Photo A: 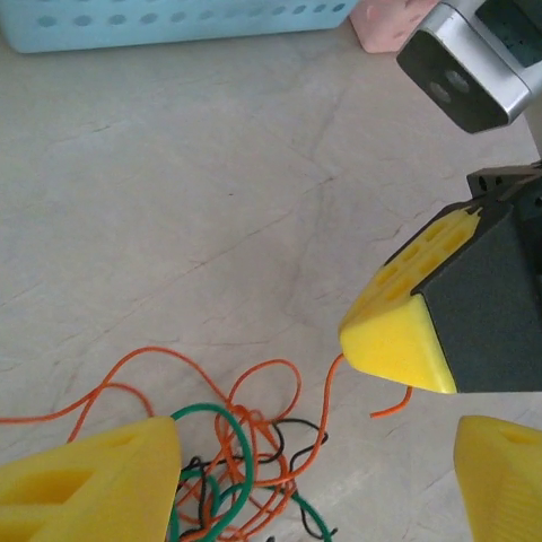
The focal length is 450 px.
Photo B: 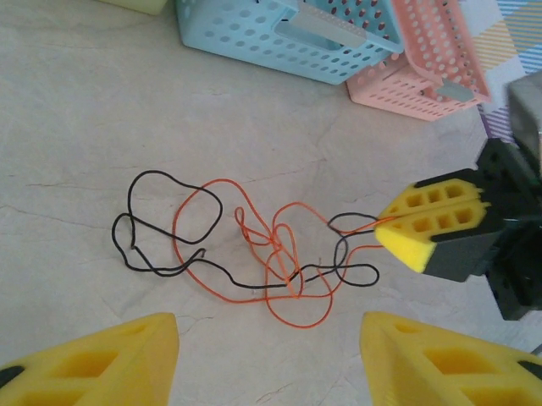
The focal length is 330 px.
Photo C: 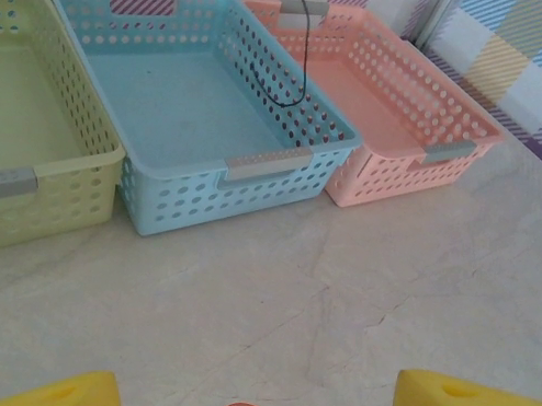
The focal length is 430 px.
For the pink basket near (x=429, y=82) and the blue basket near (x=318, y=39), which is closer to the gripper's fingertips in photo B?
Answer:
the blue basket
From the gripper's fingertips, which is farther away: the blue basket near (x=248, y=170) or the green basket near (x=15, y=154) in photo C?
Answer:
the green basket
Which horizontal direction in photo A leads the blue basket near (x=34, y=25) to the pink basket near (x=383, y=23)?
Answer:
right
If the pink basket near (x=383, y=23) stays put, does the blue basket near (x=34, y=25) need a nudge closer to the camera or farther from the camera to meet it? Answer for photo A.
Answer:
farther
